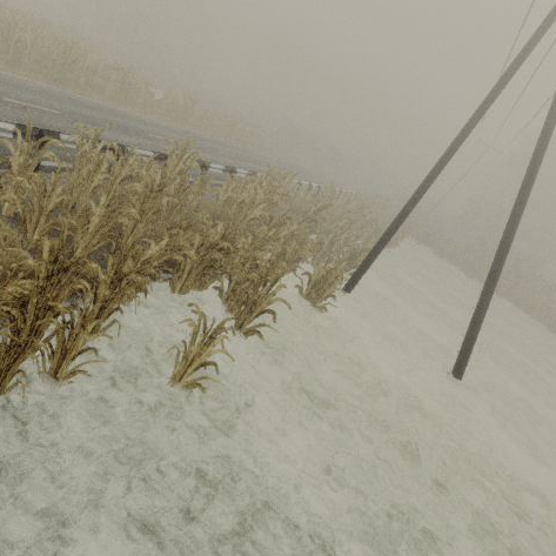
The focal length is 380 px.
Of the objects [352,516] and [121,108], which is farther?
[121,108]

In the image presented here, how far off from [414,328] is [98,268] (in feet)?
43.6

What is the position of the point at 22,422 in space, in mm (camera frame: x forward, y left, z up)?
(3948, 2756, -1537)

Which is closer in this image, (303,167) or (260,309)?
(260,309)

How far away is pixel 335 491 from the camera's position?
19.2ft

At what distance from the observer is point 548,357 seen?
2409 cm

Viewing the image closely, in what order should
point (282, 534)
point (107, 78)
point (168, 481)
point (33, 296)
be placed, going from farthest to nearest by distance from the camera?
point (107, 78) → point (282, 534) → point (168, 481) → point (33, 296)

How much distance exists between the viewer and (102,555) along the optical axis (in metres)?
3.54

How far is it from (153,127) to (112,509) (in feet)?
53.6

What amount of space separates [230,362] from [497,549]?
17.0 ft

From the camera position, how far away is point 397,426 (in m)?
8.34

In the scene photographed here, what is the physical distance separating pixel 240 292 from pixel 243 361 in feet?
4.29

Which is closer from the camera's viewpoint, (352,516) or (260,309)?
(352,516)

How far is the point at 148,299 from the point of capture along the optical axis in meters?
6.79

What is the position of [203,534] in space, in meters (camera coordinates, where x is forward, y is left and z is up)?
(4.25, 0.82, -2.70)

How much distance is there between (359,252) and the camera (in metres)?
15.1

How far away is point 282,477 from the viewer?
549 cm

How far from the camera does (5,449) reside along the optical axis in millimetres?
3661

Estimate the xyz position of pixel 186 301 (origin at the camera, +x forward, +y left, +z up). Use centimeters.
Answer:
(757, 190, -44)

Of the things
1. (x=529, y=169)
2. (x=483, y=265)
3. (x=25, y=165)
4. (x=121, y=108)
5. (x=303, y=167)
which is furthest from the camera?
(x=303, y=167)

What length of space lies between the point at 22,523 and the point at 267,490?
284 centimetres

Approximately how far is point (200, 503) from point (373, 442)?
3.88m
